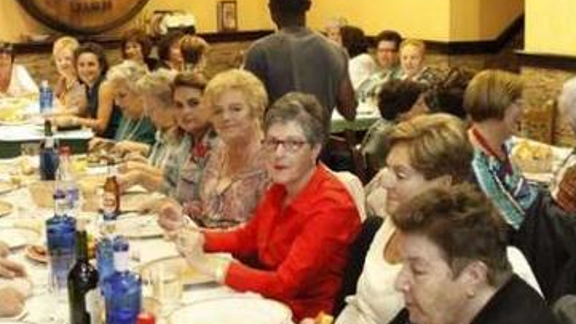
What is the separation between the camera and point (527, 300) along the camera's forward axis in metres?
1.94

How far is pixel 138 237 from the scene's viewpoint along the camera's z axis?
3.71 meters

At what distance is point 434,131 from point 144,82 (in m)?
2.65

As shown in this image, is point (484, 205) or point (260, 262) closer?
point (484, 205)

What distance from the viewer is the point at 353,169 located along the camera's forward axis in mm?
5311

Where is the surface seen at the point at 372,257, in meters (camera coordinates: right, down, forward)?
(0.22, 0.25, 2.75)

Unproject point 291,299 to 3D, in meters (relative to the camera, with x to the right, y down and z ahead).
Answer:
(0.01, 0.39, 3.05)

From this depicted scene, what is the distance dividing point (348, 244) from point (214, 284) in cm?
40

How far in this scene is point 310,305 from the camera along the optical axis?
10.1ft

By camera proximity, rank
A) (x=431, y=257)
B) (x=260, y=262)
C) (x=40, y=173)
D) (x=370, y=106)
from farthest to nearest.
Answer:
1. (x=370, y=106)
2. (x=40, y=173)
3. (x=260, y=262)
4. (x=431, y=257)

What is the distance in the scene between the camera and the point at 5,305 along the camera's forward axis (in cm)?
280

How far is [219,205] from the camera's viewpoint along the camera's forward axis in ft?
13.1

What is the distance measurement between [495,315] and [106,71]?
6.05 metres

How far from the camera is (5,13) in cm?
1020

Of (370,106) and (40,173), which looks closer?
(40,173)

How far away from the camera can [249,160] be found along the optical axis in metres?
3.96

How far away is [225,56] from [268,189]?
7.63 m

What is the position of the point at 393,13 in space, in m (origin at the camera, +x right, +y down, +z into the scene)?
(0.92, -1.28, 9.37)

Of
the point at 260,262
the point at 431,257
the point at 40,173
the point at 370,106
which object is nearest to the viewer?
the point at 431,257

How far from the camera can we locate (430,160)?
2639mm

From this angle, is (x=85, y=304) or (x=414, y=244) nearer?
(x=414, y=244)

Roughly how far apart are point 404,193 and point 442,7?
6.19 meters

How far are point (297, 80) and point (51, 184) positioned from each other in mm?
1616
